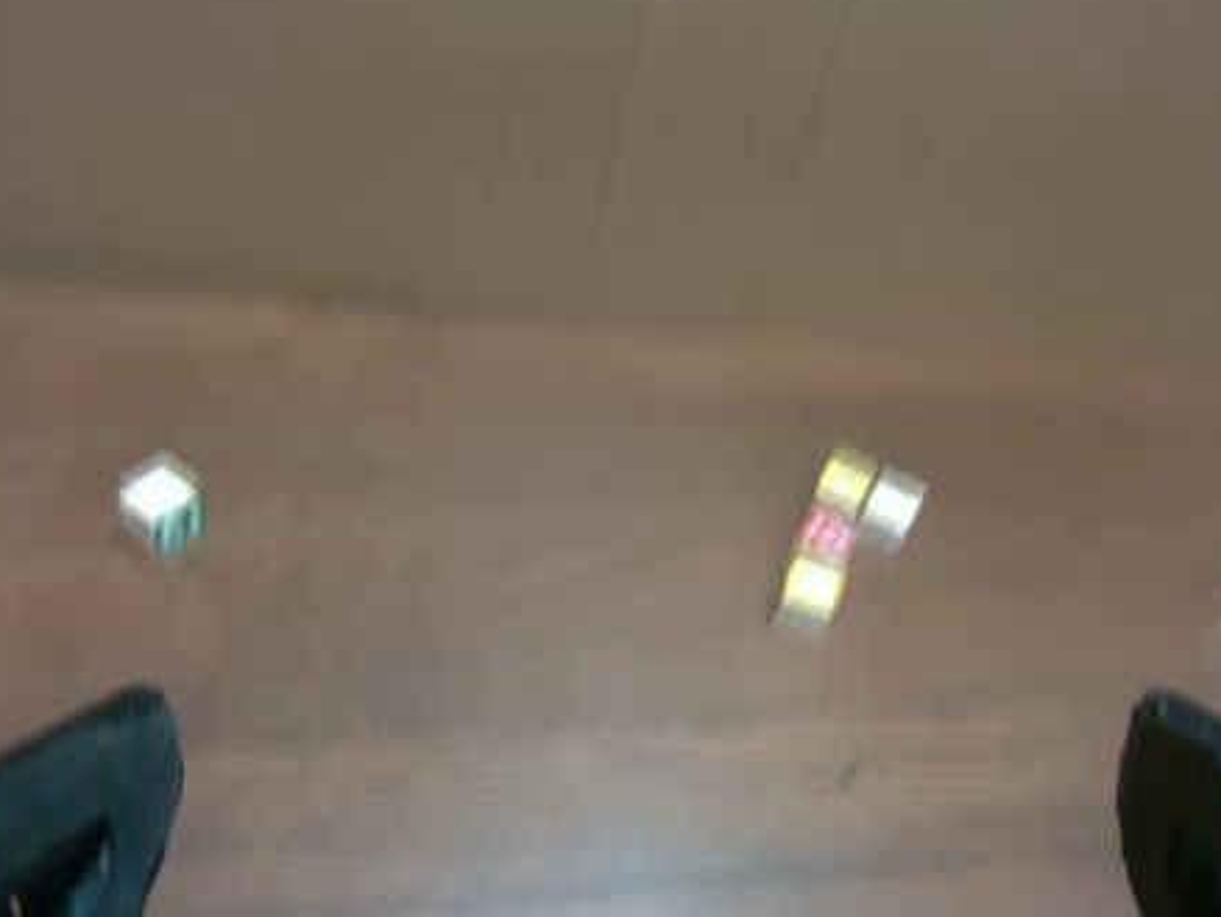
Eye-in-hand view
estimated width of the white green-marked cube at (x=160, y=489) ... 1.9 in
